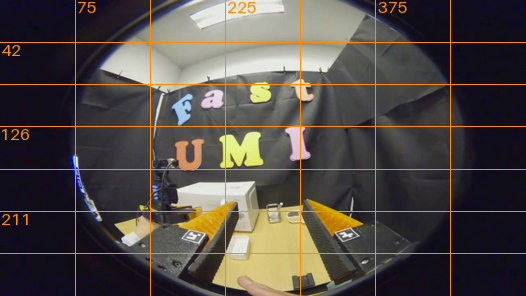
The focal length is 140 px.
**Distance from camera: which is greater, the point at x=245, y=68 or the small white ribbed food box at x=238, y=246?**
point at x=245, y=68

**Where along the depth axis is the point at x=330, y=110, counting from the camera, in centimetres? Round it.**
100

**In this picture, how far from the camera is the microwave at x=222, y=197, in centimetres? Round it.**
54

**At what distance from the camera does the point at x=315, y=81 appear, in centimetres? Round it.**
106

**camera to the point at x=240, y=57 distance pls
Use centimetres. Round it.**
150

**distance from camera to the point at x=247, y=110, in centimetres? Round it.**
107

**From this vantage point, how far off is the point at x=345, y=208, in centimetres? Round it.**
89

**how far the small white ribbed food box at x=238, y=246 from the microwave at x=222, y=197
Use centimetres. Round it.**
27

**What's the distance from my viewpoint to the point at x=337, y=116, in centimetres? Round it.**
99

